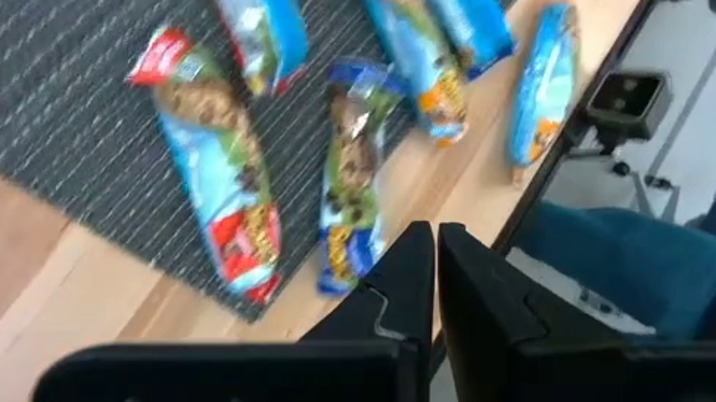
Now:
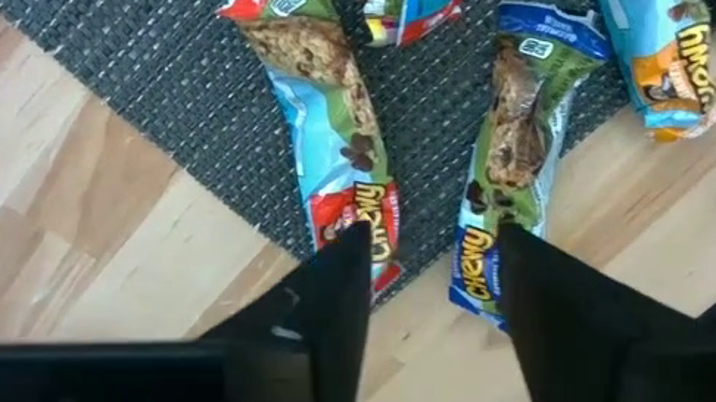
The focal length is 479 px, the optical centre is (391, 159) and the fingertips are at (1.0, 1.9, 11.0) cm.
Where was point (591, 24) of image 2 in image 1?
[391, 73]
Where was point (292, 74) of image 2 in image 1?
[194, 123]
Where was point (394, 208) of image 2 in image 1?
[274, 221]
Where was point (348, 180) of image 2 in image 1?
[239, 204]
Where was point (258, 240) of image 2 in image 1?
[152, 276]
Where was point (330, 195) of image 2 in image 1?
[225, 218]
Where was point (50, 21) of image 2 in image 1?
out of view
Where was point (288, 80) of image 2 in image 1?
[184, 129]
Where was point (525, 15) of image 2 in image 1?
[349, 70]
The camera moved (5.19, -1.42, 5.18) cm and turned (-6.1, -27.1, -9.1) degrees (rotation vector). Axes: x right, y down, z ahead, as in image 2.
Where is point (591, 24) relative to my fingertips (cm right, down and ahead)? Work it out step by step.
Match in image 1: (391, 73)
Lens distortion: small
With the camera's turn undone = (391, 73) rotated by (6.1, 27.1, 9.1) degrees = (660, 25)
Shift in x = 660 - 591 = 69 px
Pixels from centre = 660 - 391 = 269 px
Depth = (focal length × move right - pixels from centre × move ahead) / shift = (479 × 5.19 - 269 × 5.18) / 69 = (2486.01 - 1393.42) / 69 = 1092.59 / 69 = 15.8 cm
Right of the camera = (x - centre x) × depth / focal length = (591 - 391) × 15.8 / 479 = 6.6 cm
Down from the camera = (y - centre y) × depth / focal length = (24 - 159) × 15.8 / 479 = -4.5 cm
Offset = (right, down, depth) - fingertips = (6.6, -4.5, 15.8) - (1.0, 1.9, 11.0) = (5.6, -6.4, 4.8) cm
Is that point where the fingertips would close? no
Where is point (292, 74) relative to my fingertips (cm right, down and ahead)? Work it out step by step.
Match in image 1: (194, 123)
Lens distortion: small
With the camera's turn undone = (194, 123) rotated by (6.1, 27.1, 9.1) degrees = (441, 63)
Shift in x = 441 - 292 = 149 px
Pixels from centre = 441 - 391 = 50 px
Depth = (focal length × move right - pixels from centre × move ahead) / shift = (479 × 5.19 - 50 × 5.18) / 149 = (2486.01 - 259) / 149 = 2227.01 / 149 = 14.9 cm
Right of the camera = (x - centre x) × depth / focal length = (292 - 391) × 14.9 / 479 = -3.1 cm
Down from the camera = (y - centre y) × depth / focal length = (74 - 159) × 14.9 / 479 = -2.6 cm
Offset = (right, down, depth) - fingertips = (-3.1, -2.6, 14.9) - (1.0, 1.9, 11.0) = (-4.1, -4.5, 3.9) cm
Is that point where the fingertips would close? no
